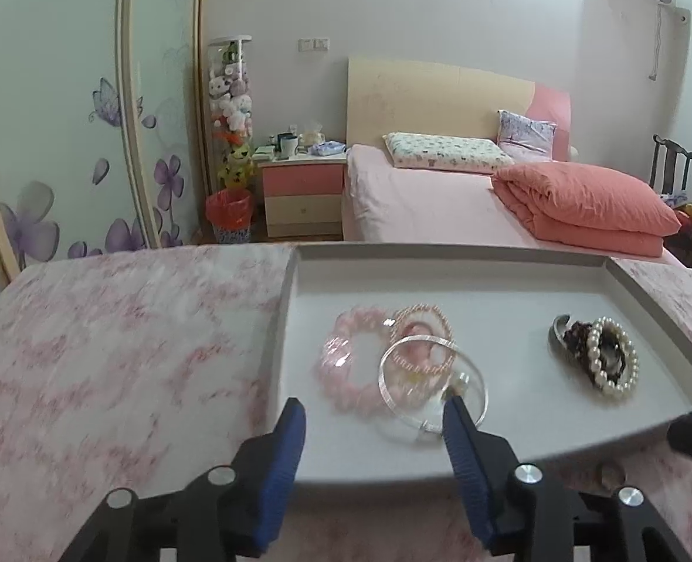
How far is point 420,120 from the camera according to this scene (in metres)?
1.961

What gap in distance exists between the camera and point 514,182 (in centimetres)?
130.8

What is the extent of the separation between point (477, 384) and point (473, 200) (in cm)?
131.4

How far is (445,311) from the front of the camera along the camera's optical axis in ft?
0.906

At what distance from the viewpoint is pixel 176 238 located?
1.707 m

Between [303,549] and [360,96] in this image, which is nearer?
[303,549]

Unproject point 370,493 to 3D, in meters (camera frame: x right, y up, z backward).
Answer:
(0.009, -0.090, -0.134)

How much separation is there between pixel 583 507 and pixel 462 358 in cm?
18.0

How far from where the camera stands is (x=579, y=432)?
17.4 cm

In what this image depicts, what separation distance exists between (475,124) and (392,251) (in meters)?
2.054

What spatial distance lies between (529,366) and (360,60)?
2.051 metres

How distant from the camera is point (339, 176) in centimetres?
185.1

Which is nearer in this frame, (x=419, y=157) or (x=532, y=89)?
(x=419, y=157)

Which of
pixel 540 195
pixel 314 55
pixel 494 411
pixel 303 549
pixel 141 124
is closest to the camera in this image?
pixel 303 549

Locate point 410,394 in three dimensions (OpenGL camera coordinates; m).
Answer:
(0.038, -0.066, -0.201)

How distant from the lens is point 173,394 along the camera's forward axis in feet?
0.673

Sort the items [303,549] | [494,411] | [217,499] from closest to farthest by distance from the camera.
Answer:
[217,499]
[303,549]
[494,411]

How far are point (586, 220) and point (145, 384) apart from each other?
4.180ft

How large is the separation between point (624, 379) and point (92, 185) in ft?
4.586

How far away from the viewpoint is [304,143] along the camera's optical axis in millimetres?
1928

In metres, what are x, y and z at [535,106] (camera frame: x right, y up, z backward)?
(1.178, 1.164, -1.892)

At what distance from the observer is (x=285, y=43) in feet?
5.728

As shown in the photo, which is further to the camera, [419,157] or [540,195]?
[419,157]
